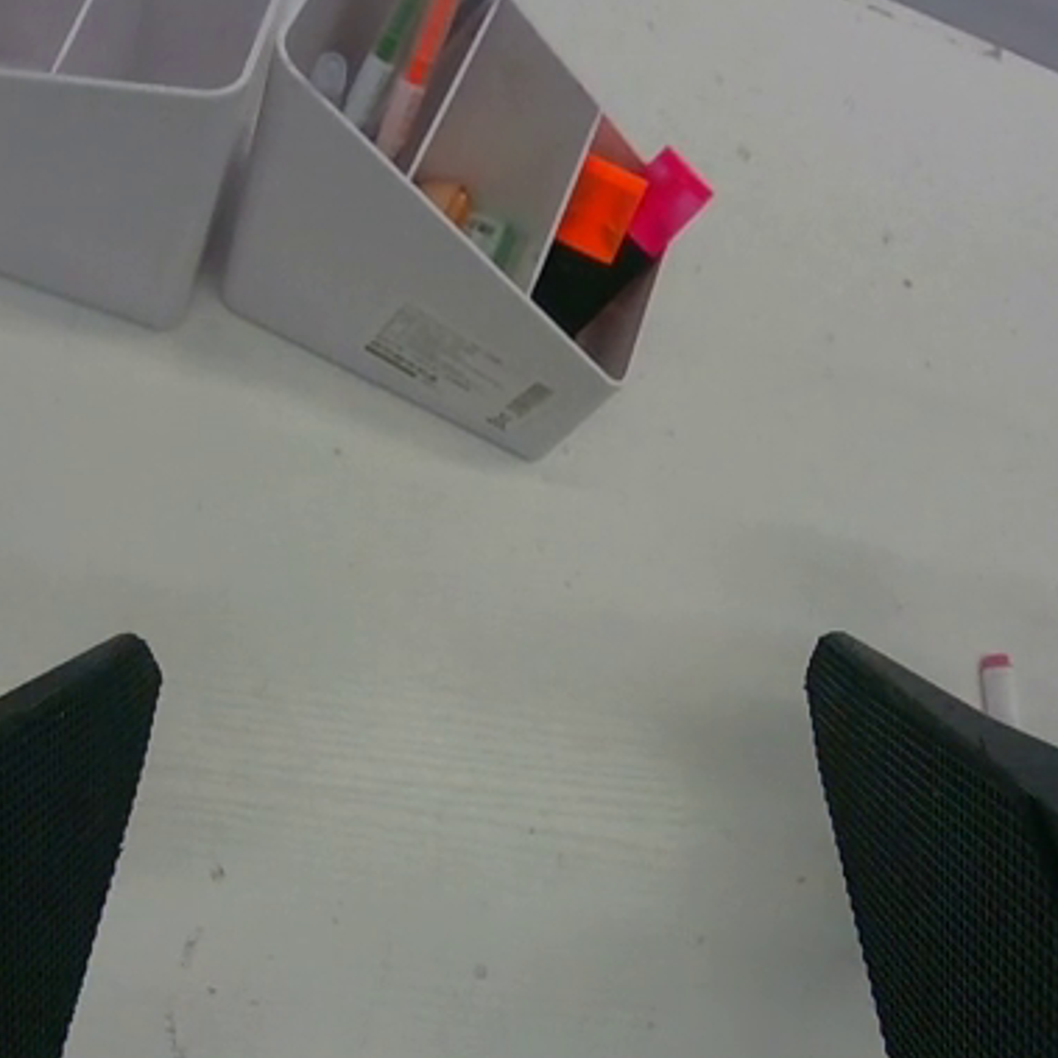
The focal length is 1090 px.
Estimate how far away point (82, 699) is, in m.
0.125
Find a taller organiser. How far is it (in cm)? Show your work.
Pixel: (353, 266)
Edge pixels: (365, 377), (540, 34)
Span in pixels = √((540 - 365)² + (377 - 34)²) = 385 px
Physical span ≈ 13.6 cm
Depth = focal length · physical span / span in pixels = 1090 · 13.6 / 385 = 38.5 cm
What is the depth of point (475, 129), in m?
0.413
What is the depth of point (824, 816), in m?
0.431
